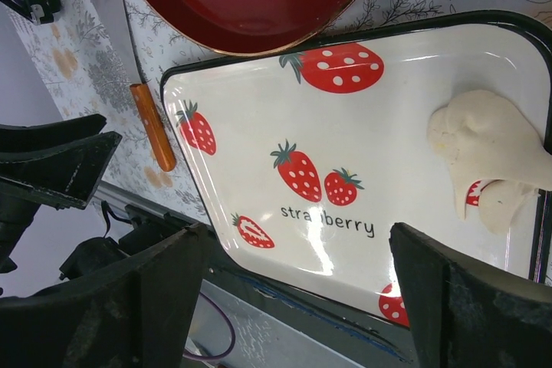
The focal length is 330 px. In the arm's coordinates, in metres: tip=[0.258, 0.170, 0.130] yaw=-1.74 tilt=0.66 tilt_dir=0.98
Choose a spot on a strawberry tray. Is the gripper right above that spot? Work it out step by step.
Strawberry tray: pixel (300, 122)
Where the gripper would land: (403, 129)
Error right in the image: about -0.087 m
Error up in the image: about -0.016 m (as if seen from straight overhead; perspective puts the point's pixel above the landing spot)
Image right, in the arm's axes = (cos(yaw), sin(yaw)) = (cos(-1.74), sin(-1.74)) = (-0.168, -0.986)
Image up, in the arm's axes = (-sin(yaw), cos(yaw)) = (0.986, -0.168)
Move = error right * image right + error up * image up = -0.087 * (-0.168, -0.986) + (-0.016) * (0.986, -0.168) = (-0.001, 0.088) m
Target = tip + move = (0.258, 0.170) + (-0.001, 0.088) = (0.257, 0.258) m
Length of the move = sqrt((-0.001)^2 + 0.088^2) = 0.088 m
Lined up (within 0.02 m)? 0.088 >= 0.02, so no
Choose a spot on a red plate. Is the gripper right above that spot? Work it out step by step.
Red plate: pixel (239, 27)
Where the gripper would land: (403, 129)
Error right in the image: about -0.144 m
Error up in the image: about 0.054 m
Image right, in the arm's axes = (cos(yaw), sin(yaw)) = (cos(-1.74), sin(-1.74)) = (-0.168, -0.986)
Image up, in the arm's axes = (-sin(yaw), cos(yaw)) = (0.986, -0.168)
Move = error right * image right + error up * image up = -0.144 * (-0.168, -0.986) + 0.054 * (0.986, -0.168) = (0.077, 0.133) m
Target = tip + move = (0.258, 0.170) + (0.077, 0.133) = (0.335, 0.303) m
Length of the move = sqrt(0.077^2 + 0.133^2) = 0.154 m
Lined up (within 0.02 m)? 0.154 >= 0.02, so no
